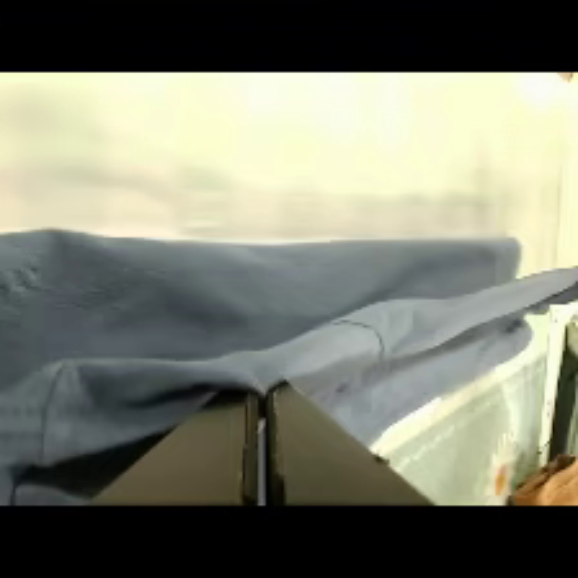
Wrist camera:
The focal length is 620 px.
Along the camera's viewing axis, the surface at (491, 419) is 688 millimeters out.
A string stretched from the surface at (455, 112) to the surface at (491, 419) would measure 349 millimeters.
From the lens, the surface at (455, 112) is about 515 millimeters away.
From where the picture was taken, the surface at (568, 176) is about 838 millimeters away.
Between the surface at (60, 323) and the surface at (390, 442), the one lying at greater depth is the surface at (390, 442).
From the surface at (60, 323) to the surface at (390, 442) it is 330 millimeters.
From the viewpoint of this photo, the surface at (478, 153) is 566 millimeters away.
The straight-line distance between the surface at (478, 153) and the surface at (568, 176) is 348 millimeters.
